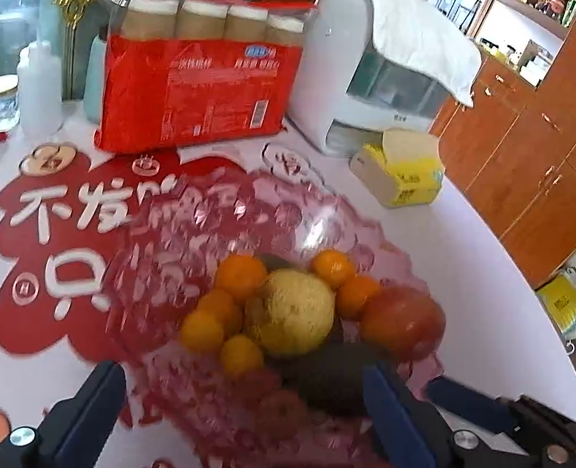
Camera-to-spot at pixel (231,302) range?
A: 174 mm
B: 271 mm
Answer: B
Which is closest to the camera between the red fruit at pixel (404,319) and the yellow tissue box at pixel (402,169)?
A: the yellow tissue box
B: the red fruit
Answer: B
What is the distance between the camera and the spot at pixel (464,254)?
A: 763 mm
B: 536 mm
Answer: B
